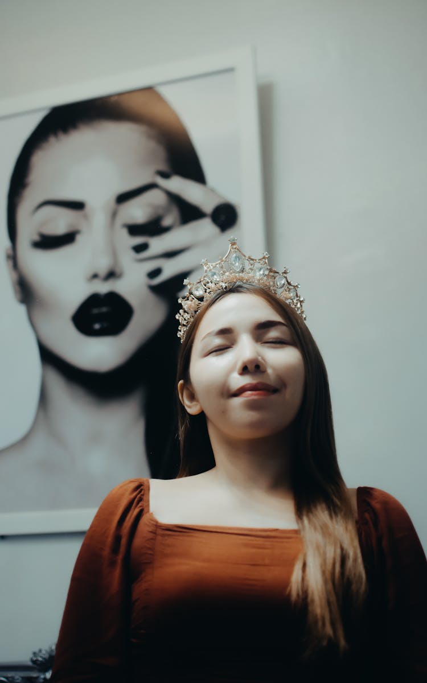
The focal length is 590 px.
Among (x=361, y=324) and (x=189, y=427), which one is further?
(x=361, y=324)

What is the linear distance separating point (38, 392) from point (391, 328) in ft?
3.09

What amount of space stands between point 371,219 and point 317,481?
77cm

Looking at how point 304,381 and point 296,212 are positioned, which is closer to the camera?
point 304,381

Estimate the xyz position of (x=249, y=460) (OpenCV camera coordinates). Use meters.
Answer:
(0.06, 0.21, 1.02)

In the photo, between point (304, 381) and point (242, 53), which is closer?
point (304, 381)

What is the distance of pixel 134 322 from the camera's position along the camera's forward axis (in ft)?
5.13

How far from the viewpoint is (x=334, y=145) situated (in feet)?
5.10

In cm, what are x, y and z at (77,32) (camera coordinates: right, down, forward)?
(-42, -96, 183)

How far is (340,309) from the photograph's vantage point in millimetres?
1463

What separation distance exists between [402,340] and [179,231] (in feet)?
2.09

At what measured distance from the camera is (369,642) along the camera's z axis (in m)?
0.87

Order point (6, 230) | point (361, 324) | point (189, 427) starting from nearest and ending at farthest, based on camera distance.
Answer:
point (189, 427)
point (361, 324)
point (6, 230)

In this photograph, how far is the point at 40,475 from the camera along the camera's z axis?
1543mm

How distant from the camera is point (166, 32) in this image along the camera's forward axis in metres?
1.76

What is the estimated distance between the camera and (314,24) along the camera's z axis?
1648mm

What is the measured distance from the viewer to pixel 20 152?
1730 mm

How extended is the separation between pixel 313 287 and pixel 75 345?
0.65 metres

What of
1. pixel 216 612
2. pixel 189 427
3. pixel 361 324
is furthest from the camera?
pixel 361 324

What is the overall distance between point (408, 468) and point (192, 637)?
698mm

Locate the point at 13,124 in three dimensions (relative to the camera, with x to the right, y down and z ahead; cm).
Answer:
(-59, -64, 174)

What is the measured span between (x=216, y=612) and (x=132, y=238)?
102 centimetres

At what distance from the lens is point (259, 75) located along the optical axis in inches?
65.1
